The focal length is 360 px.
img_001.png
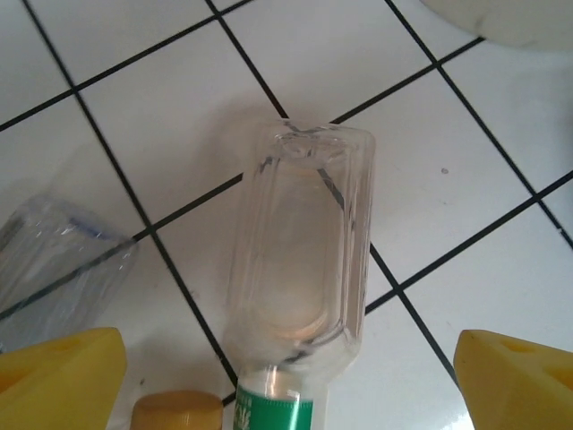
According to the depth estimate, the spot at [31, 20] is 22 cm from the camera.
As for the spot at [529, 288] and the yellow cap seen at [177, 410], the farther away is the spot at [529, 288].
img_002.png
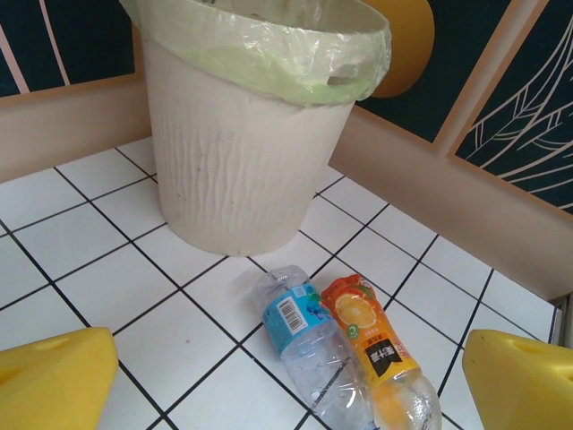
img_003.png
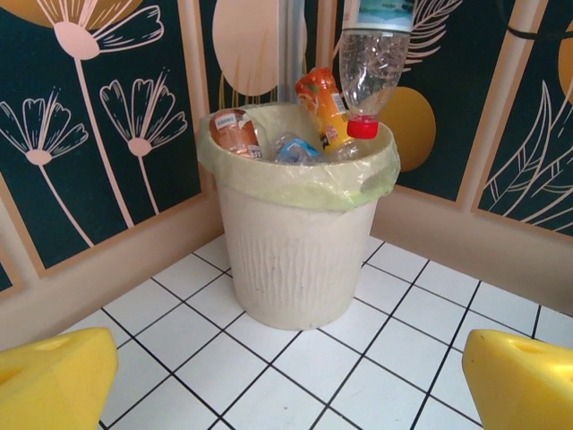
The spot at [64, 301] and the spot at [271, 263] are 35 cm apart.
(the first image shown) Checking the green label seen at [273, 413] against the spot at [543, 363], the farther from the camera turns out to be the green label seen at [273, 413].
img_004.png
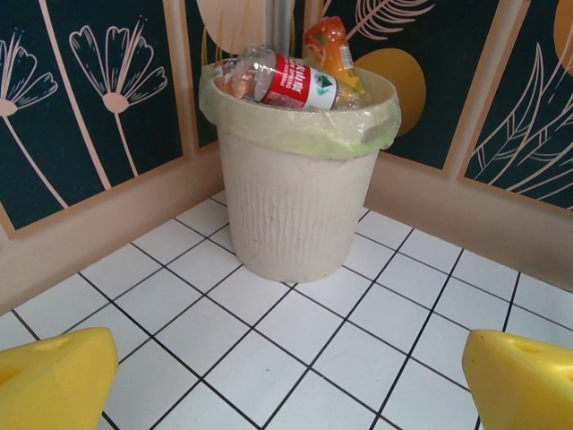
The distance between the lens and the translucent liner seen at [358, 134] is 41 cm.
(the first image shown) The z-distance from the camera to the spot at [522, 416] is 7 cm.
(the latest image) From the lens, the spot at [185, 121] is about 67 cm away.
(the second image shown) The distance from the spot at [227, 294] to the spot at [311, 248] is 15 cm.
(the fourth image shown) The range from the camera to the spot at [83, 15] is 47 cm.
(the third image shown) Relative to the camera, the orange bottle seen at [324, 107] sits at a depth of 55 cm.
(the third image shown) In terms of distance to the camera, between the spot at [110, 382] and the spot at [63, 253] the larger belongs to the spot at [63, 253].
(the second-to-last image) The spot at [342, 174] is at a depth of 40 cm.
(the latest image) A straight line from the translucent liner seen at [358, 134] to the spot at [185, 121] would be 39 cm long.
